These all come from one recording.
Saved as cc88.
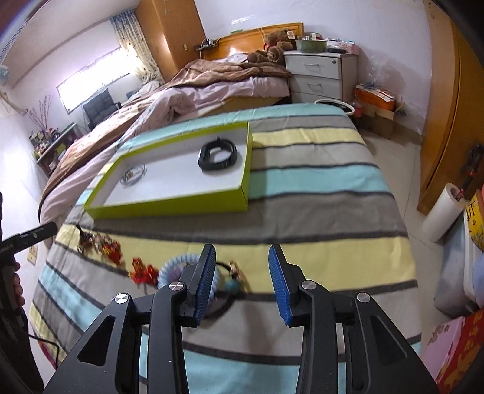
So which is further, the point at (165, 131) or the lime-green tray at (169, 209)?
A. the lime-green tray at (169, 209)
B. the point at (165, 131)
B

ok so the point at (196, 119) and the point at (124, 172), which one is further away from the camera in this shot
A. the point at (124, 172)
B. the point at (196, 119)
B

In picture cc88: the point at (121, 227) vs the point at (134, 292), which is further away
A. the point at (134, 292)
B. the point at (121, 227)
B

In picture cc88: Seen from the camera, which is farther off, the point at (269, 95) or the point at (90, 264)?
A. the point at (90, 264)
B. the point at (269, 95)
B

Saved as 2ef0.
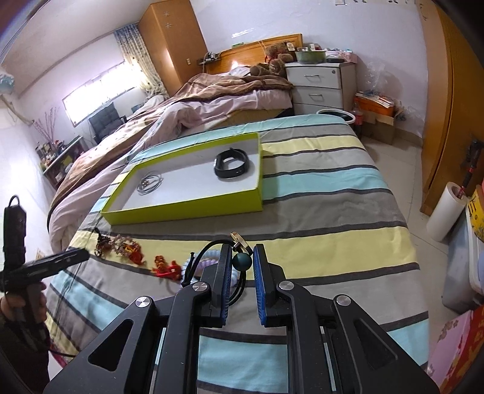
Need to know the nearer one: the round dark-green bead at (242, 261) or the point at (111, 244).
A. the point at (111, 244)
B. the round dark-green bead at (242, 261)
B

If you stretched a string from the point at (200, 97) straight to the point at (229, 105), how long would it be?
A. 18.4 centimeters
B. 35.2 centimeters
A

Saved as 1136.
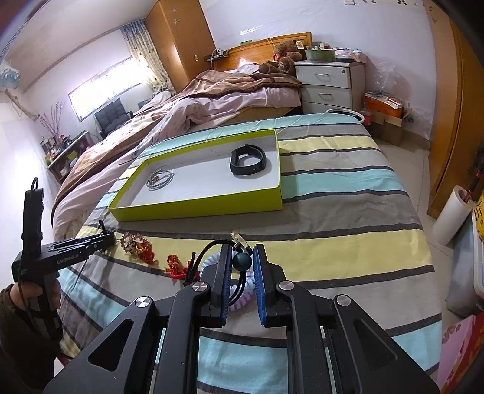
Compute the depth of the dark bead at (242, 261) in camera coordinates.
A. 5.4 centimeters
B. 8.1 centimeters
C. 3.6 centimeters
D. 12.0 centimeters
D

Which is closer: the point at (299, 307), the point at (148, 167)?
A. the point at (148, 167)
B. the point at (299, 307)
B

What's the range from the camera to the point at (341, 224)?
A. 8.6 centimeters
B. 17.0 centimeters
B

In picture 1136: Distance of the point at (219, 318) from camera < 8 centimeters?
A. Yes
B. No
A

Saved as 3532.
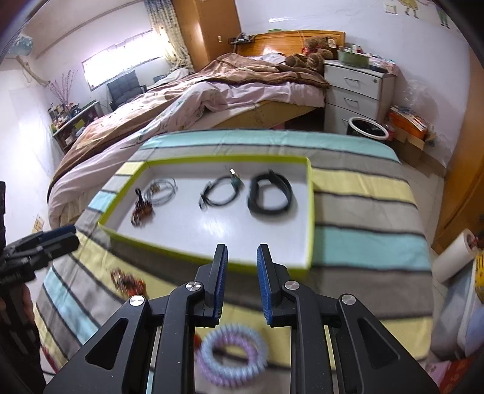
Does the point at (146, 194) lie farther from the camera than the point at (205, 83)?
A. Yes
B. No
B

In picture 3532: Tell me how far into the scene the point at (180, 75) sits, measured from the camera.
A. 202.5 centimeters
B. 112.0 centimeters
A

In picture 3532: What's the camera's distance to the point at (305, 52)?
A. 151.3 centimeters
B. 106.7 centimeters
B

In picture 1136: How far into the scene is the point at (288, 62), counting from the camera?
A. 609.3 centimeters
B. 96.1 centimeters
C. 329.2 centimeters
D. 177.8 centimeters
B

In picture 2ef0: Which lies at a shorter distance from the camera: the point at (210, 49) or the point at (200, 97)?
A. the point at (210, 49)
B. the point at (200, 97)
B

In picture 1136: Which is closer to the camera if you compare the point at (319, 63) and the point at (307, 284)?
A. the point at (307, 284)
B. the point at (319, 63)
A

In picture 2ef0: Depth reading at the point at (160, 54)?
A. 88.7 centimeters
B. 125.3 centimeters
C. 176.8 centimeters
C

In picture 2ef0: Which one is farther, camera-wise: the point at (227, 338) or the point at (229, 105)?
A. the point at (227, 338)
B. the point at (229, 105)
B

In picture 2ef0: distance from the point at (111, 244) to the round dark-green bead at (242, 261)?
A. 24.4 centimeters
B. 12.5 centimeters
A

